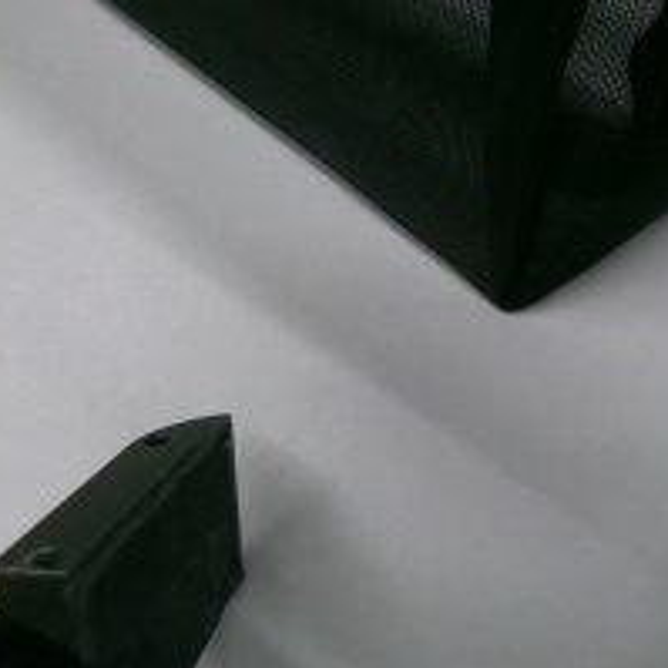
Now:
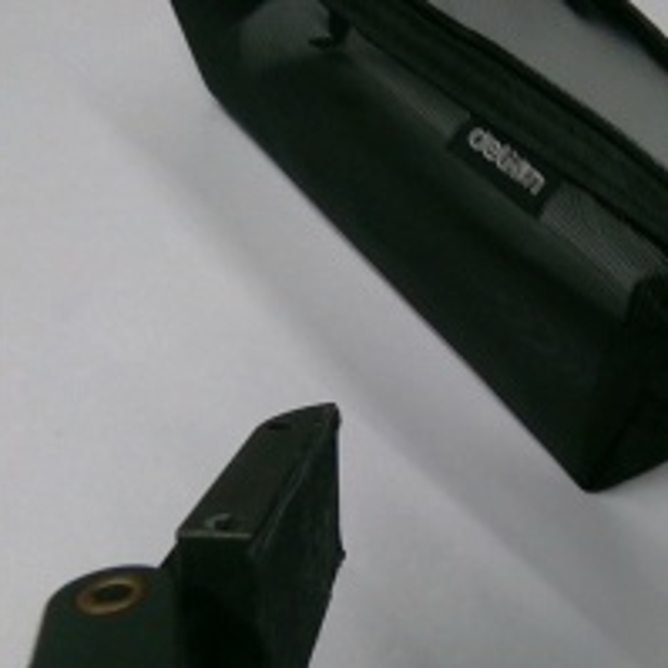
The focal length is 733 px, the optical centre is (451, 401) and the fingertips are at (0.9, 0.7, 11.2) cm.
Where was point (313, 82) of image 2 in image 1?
out of view
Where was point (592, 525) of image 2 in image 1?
[523, 360]
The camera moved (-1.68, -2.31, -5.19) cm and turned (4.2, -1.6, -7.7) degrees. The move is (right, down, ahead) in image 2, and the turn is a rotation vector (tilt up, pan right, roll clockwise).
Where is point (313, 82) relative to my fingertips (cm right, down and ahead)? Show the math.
Same point in image 1: out of view, so can't triangulate
Estimated depth ≈ 18.6 cm
Right of the camera = (x - centre x) · depth / focal length = (313 - 451) · 18.6 / 733 = -3.5 cm
Down from the camera = (y - centre y) · depth / focal length = (82 - 401) · 18.6 / 733 = -8.1 cm
Offset = (right, down, depth) - fingertips = (-3.5, -8.1, 18.6) - (0.9, 0.7, 11.2) = (-4.4, -8.8, 7.4) cm
Between the fingers? no
